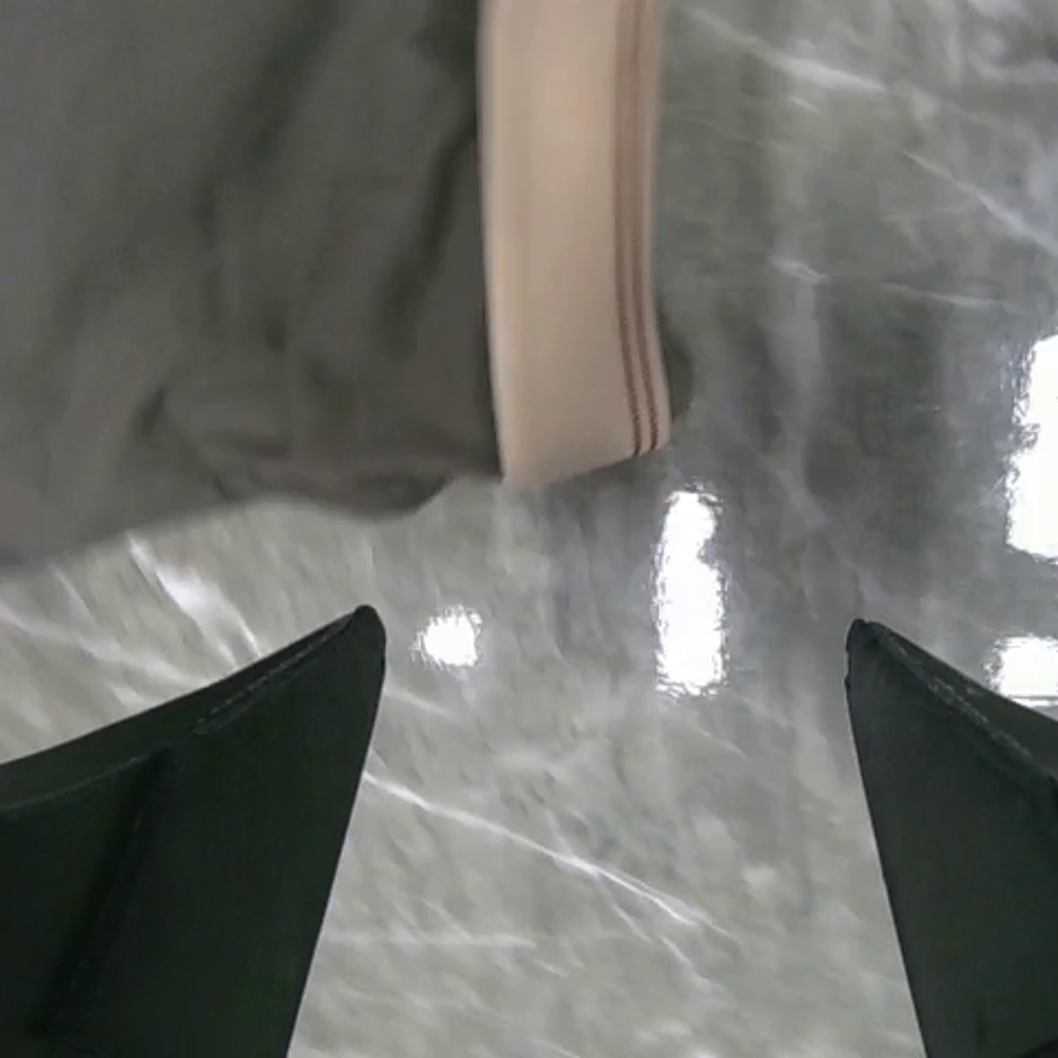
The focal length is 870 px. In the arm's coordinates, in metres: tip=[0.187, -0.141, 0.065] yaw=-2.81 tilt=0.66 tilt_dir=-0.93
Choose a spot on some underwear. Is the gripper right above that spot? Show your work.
Underwear: pixel (212, 265)
Going straight down, the gripper lands at: (678, 552)
Gap right in the picture ≈ -0.097 m
Gap up in the picture ≈ 0.063 m
Picture right, in the arm's axes = (cos(yaw), sin(yaw)) = (cos(-2.81), sin(-2.81)) = (-0.946, -0.326)
Picture up, in the arm's axes = (-sin(yaw), cos(yaw)) = (0.326, -0.946)
Move = gap right · picture right + gap up · picture up = -0.097 · (-0.946, -0.326) + 0.063 · (0.326, -0.946) = (0.112, -0.028) m
Target = tip + move = (0.187, -0.141) + (0.112, -0.028) = (0.299, -0.169) m
Length of the move = √(0.112² + (-0.028)²) = 0.115 m
Lined up (within 0.02 m)? 0.115 ≥ 0.02, so no
